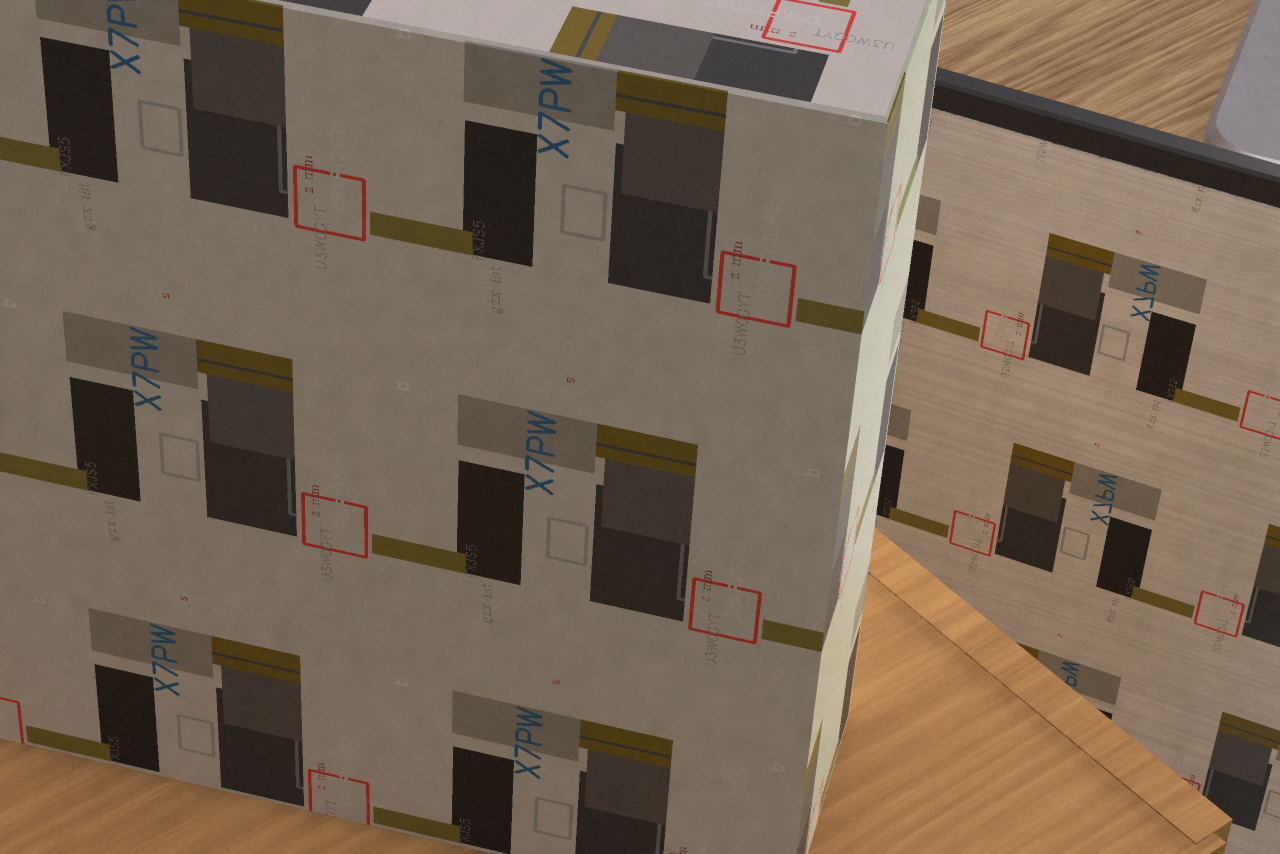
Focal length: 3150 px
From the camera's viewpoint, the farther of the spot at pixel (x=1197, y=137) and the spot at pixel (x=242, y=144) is the spot at pixel (x=1197, y=137).
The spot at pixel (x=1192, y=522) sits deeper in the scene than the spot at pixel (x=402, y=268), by 37.3 centimetres.
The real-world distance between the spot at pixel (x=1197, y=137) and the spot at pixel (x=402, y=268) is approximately 257.7 centimetres.
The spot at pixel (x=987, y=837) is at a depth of 67.5 centimetres.
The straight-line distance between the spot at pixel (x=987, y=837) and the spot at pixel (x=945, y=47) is 254.0 centimetres.
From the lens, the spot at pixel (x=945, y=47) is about 316.0 centimetres away.
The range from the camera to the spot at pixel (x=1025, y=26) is 319.6 centimetres.
